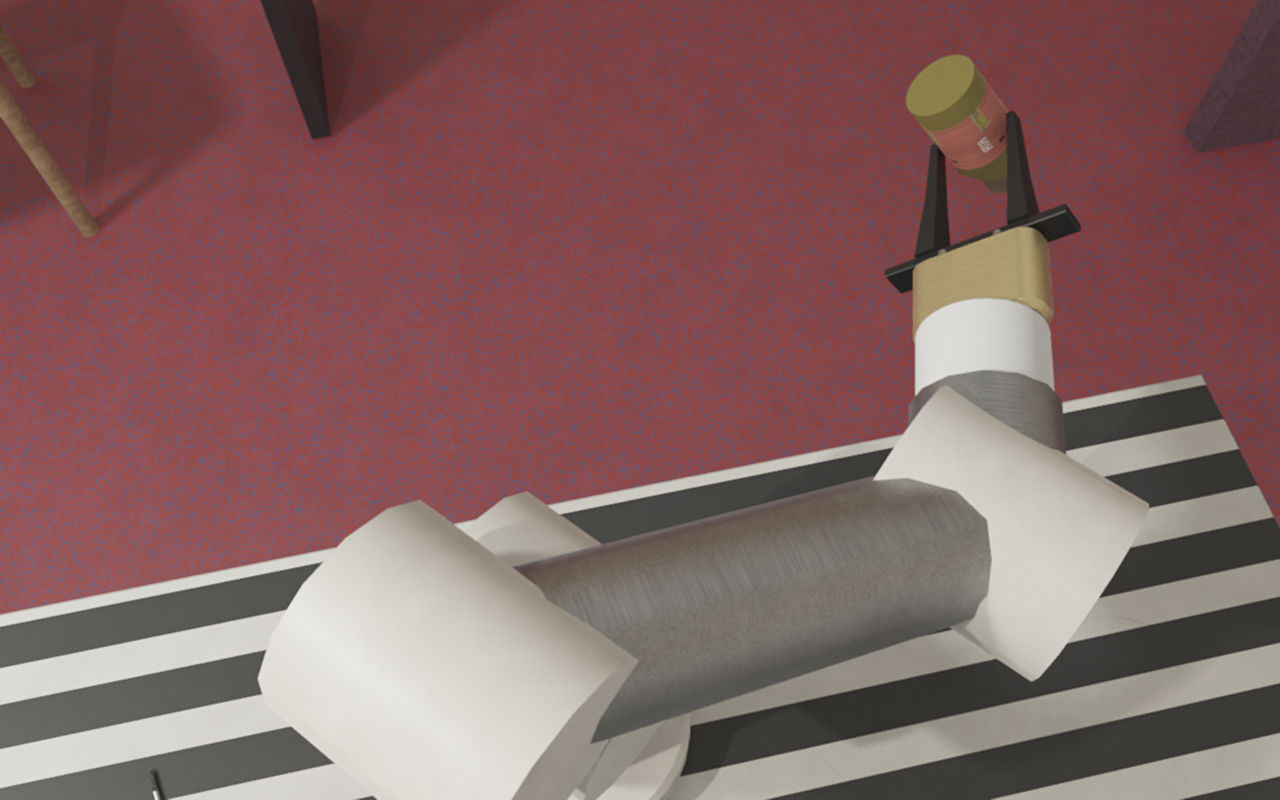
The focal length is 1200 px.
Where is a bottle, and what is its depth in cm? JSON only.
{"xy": [963, 119], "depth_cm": 71.2}
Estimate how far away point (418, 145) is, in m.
2.062
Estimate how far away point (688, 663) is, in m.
0.485
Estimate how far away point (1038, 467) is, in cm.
56.5
